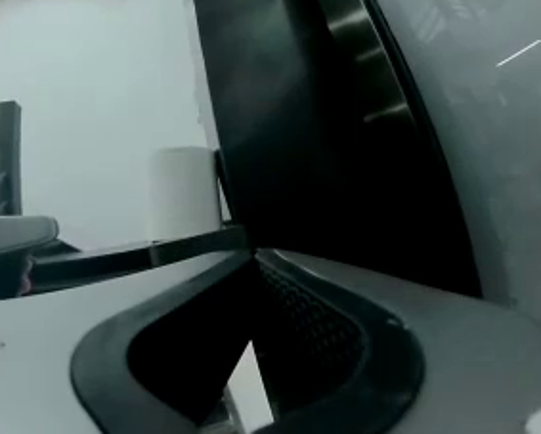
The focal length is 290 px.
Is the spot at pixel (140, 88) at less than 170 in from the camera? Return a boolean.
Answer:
true
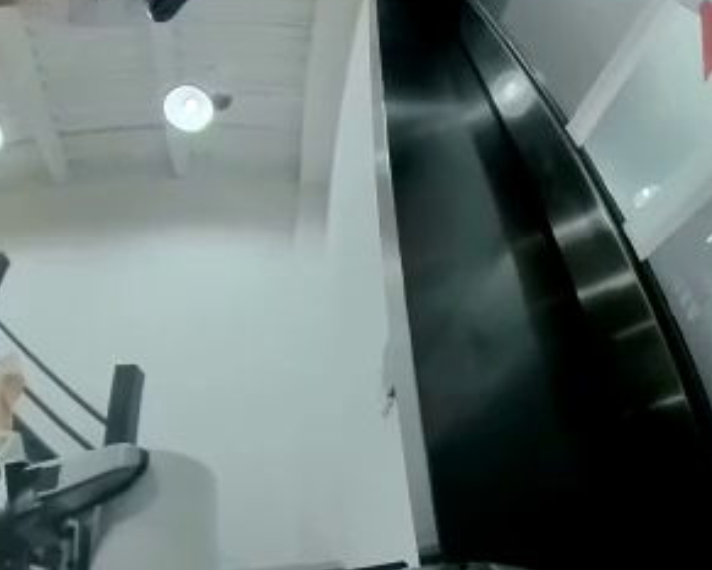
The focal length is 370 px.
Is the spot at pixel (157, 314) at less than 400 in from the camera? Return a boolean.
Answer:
true
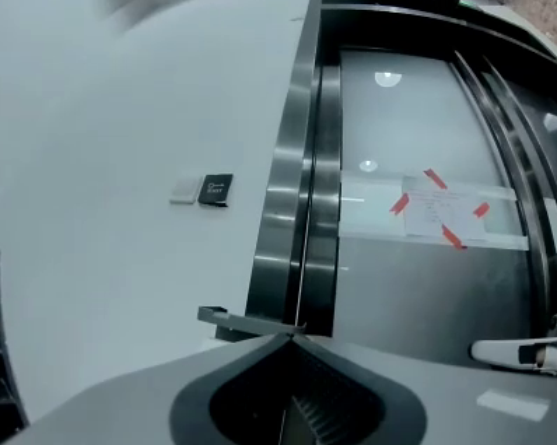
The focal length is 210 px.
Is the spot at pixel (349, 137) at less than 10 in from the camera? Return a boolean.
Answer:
false
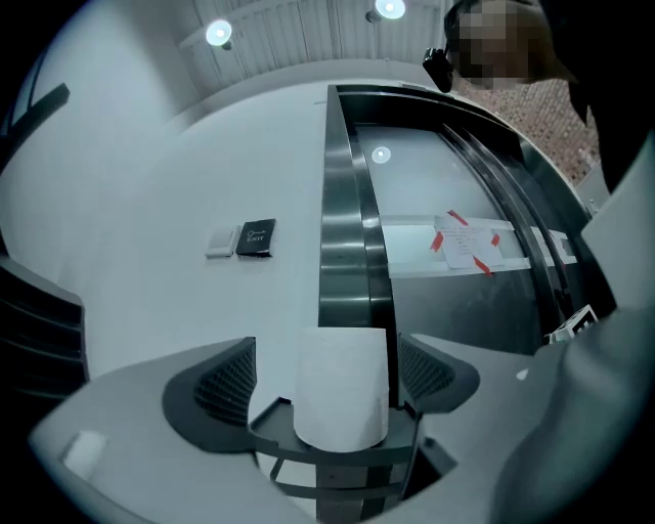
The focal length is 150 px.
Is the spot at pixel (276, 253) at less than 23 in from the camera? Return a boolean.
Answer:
true
